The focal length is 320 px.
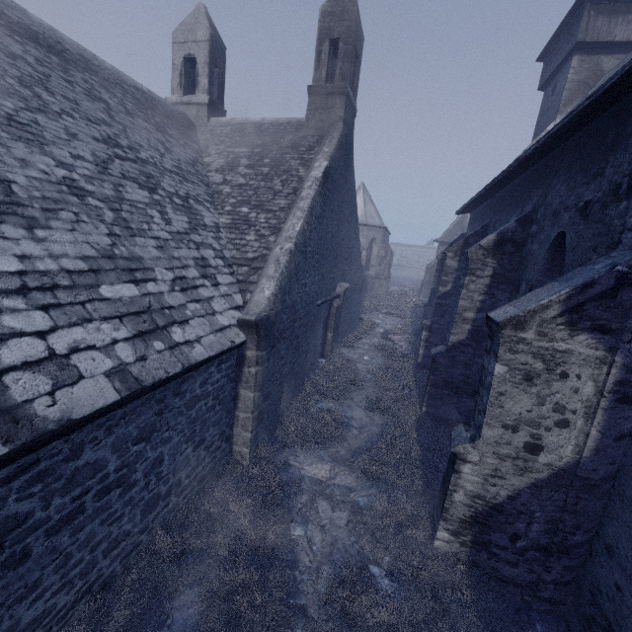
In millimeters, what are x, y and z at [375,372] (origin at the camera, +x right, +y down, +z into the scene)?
(2312, 2197, 12227)

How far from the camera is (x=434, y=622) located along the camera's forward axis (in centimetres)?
384

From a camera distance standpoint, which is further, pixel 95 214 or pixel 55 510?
pixel 95 214

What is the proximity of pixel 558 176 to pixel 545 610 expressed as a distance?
284 inches

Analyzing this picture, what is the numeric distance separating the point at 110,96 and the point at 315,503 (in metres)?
10.4

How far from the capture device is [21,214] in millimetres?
3723

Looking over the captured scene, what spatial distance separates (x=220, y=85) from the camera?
42.1ft

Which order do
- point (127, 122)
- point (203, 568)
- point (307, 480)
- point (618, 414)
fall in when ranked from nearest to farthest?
point (618, 414) < point (203, 568) < point (307, 480) < point (127, 122)

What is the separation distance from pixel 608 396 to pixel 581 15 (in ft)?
57.5

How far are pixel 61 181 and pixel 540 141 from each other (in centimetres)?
832

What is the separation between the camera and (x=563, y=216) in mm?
5641

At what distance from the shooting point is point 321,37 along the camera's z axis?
400 inches

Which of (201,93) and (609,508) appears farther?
(201,93)

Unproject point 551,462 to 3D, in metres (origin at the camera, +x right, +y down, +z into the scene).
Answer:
(3.07, 1.91, 4.11)

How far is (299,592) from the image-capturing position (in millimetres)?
4305

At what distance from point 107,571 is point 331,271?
9899 mm

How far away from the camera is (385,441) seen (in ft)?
23.9

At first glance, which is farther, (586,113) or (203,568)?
(586,113)

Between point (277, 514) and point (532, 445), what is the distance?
13.0ft

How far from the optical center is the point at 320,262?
384 inches

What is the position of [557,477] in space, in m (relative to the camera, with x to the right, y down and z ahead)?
(3.15, 2.11, 4.13)

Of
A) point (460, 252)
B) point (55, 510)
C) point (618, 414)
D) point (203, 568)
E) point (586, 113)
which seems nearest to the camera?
point (55, 510)

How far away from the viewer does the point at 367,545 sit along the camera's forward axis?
507 cm
